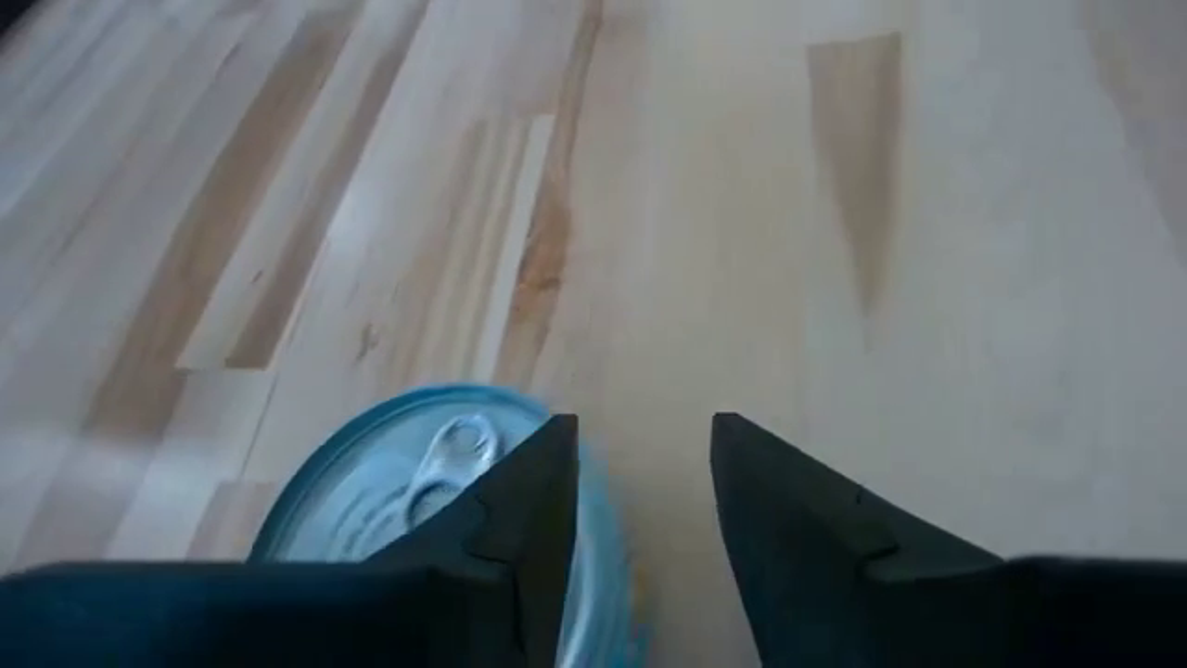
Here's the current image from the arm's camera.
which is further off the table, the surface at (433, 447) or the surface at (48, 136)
The surface at (433, 447).
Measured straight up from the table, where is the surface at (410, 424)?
0.021 m.
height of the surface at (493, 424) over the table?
0.020 m.
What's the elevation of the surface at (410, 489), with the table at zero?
0.024 m.
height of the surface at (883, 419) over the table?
0.000 m.
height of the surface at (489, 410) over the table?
0.019 m.
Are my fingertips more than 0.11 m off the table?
No.
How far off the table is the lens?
0.149 m.
